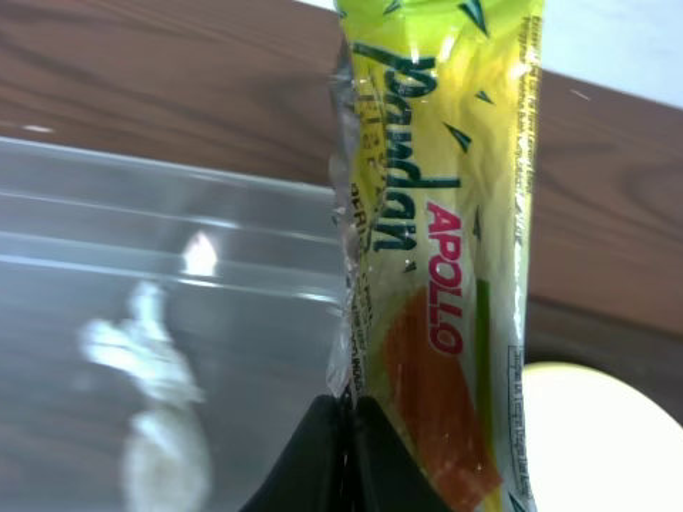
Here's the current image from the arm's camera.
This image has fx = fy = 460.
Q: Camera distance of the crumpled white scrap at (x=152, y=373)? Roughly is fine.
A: 9 inches.
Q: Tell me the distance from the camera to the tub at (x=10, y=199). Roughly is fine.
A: 10 inches.
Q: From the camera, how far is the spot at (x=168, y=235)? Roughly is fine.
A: 10 inches.
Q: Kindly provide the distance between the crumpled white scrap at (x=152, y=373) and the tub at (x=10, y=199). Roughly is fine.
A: 5 inches.
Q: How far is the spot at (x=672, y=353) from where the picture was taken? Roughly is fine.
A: 12 inches.
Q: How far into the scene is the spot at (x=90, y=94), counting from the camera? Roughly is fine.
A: 11 inches.
